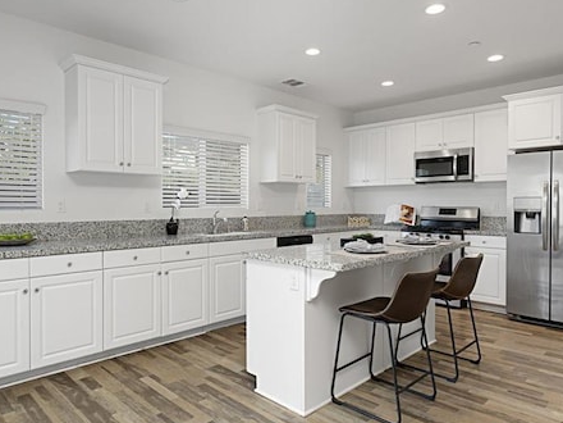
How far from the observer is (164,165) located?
4.48 metres

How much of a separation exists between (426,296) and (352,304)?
0.50 m

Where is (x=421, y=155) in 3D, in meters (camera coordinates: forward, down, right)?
(5.83, -0.74, 1.88)

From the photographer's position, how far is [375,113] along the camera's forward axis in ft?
22.2

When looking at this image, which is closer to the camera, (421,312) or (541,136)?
(421,312)

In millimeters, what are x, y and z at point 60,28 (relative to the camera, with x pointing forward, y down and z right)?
(3685, -1559, -1893)

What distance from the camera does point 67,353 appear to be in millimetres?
3081

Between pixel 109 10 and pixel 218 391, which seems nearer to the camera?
pixel 218 391

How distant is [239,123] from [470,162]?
9.45 ft

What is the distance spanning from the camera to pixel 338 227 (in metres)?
5.86

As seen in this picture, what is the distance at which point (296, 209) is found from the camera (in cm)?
593

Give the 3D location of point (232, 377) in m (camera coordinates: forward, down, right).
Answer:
(3.06, 1.20, -0.36)

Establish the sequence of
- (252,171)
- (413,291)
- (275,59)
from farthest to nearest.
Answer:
1. (252,171)
2. (275,59)
3. (413,291)

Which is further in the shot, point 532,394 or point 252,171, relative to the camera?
point 252,171

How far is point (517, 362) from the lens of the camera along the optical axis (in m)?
3.44

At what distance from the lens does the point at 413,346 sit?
3.64 meters

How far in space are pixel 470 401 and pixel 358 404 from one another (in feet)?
2.37

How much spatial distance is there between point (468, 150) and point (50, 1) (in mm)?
4680

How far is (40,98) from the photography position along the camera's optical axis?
3.55 metres

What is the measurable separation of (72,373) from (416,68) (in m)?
4.42

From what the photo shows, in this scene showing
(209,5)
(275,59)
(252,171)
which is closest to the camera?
(209,5)

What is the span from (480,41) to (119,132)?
132 inches

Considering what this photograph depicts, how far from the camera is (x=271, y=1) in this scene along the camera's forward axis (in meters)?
3.23
